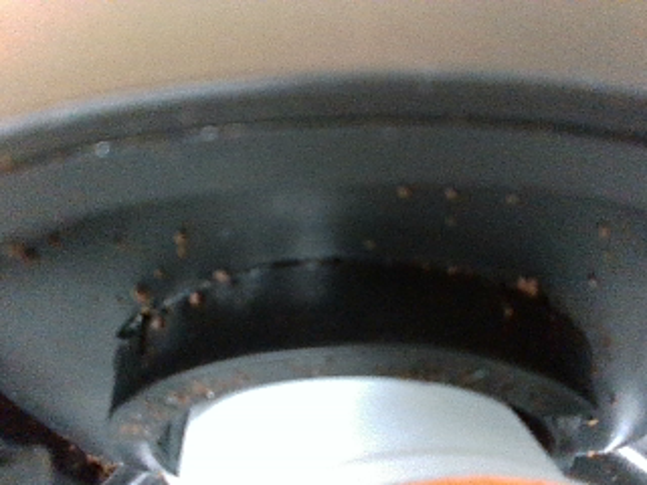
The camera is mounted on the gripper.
camera to the spot at pixel (583, 380) distance pls
0.065 m
I'm checking: the spot at pixel (552, 287) further than 0.029 m from the camera? (Y/N)
Y
From this vantage point, how far off is the spot at pixel (164, 310)?
0.064 m
Given the spot at pixel (530, 281) and the spot at pixel (247, 164), return the one farther from the camera.
The spot at pixel (530, 281)
What's the range from the camera to the spot at pixel (71, 352)?
0.073 m
Estimate how far from the lens the spot at pixel (300, 391) is.
0.059 m
